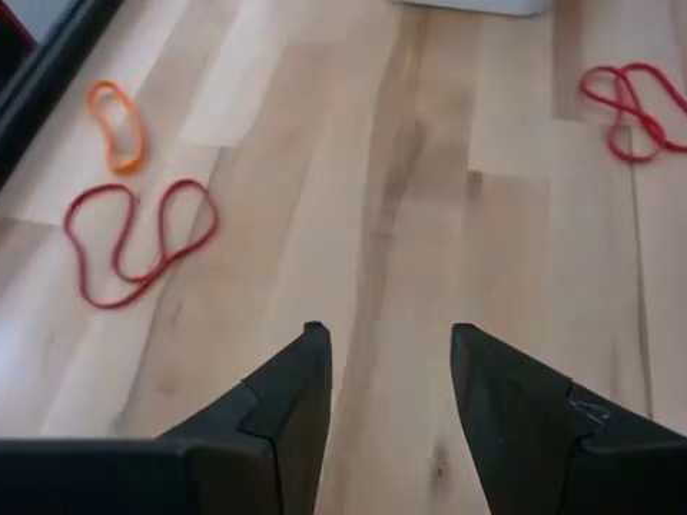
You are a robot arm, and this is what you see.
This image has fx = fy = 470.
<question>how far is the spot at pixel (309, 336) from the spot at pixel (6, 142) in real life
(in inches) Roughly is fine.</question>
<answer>Around 11 inches.</answer>
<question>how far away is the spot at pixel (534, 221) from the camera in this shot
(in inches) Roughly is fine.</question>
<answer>Around 9 inches.</answer>
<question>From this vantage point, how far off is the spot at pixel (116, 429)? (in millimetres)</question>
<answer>Around 209 millimetres.</answer>
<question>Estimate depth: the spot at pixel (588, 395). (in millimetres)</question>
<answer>Around 70 millimetres.</answer>
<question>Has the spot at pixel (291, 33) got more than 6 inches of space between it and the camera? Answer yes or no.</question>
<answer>Yes.</answer>
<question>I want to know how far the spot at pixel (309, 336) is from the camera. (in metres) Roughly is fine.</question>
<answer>Around 0.10 metres.</answer>
